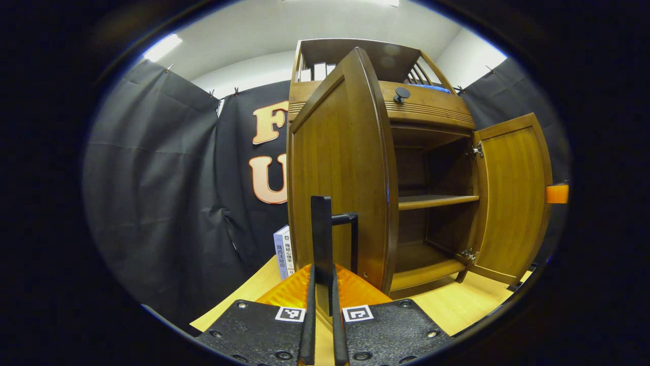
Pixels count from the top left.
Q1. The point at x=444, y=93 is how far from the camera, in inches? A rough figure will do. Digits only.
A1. 13

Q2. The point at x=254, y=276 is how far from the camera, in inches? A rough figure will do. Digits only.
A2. 22

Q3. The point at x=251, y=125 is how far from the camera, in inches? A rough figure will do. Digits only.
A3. 35

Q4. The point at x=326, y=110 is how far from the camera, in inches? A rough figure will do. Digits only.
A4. 8

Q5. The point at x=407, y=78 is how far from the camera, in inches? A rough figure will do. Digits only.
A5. 25

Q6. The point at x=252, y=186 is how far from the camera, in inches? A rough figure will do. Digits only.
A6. 35

